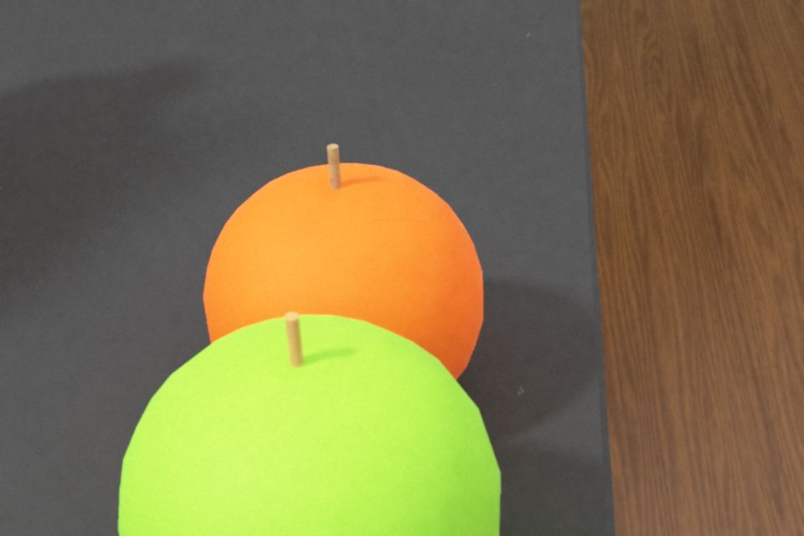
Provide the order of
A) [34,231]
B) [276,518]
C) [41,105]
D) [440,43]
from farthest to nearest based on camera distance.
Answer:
[440,43], [41,105], [34,231], [276,518]

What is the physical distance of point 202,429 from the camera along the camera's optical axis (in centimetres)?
20.7

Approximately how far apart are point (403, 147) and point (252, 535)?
0.236 m

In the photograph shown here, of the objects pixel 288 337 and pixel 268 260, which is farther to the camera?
pixel 268 260

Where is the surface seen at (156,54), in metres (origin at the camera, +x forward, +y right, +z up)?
(0.489, -0.098, 0.085)

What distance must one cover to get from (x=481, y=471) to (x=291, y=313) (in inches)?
1.73

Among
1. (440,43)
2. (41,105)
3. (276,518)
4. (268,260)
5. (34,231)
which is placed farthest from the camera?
(440,43)

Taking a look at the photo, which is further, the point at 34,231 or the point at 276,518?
the point at 34,231

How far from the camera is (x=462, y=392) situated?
22.7cm

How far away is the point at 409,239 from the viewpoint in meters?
0.266

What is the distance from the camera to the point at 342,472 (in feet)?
0.654

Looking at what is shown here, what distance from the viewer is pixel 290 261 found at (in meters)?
0.262

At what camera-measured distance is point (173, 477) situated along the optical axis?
0.674ft

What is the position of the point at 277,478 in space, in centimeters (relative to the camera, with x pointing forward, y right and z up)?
(19.9, -2.0, -3.4)

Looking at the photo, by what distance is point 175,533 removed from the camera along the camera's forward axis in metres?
0.203

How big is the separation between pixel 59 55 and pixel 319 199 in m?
0.261

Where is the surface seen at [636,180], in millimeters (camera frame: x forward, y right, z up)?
(1915, 367, 137)

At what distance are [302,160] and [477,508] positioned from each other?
0.715ft

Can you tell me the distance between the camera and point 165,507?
20.5cm

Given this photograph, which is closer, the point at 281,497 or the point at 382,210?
the point at 281,497

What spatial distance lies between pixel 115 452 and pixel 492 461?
4.34 inches

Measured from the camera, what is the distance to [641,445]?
141.4cm

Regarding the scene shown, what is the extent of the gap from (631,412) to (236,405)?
4.261 ft
